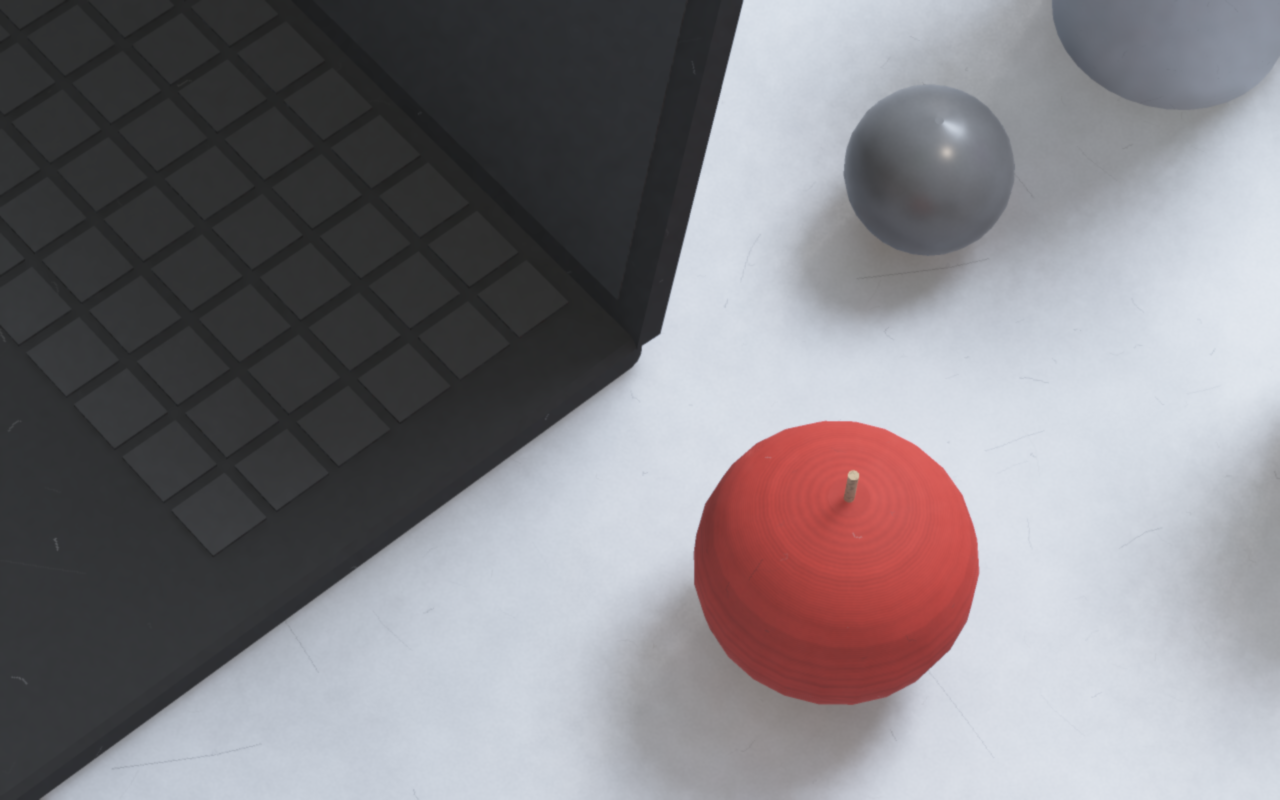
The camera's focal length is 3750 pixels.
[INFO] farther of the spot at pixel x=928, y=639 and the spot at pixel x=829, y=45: the spot at pixel x=829, y=45
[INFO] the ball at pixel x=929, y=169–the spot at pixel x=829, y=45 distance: 3.1 inches
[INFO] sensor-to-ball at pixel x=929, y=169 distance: 36.2 inches
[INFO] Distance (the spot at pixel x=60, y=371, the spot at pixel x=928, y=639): 8.7 inches
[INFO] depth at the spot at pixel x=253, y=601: 34.6 inches
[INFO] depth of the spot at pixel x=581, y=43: 34.3 inches
